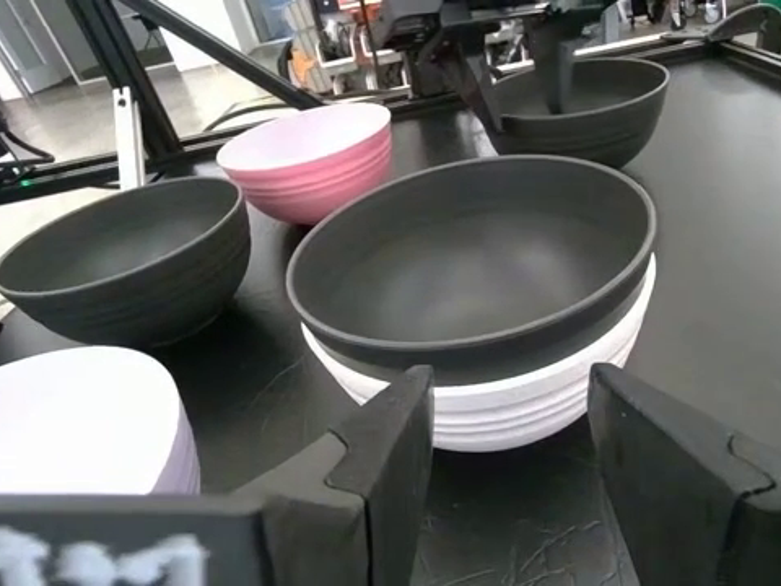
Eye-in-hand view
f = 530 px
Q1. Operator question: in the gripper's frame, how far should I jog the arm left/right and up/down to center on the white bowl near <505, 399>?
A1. 0.5 cm to the right; 4.2 cm down

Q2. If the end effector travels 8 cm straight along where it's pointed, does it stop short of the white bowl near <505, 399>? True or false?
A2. false

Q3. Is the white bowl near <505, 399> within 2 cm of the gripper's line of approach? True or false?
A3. false

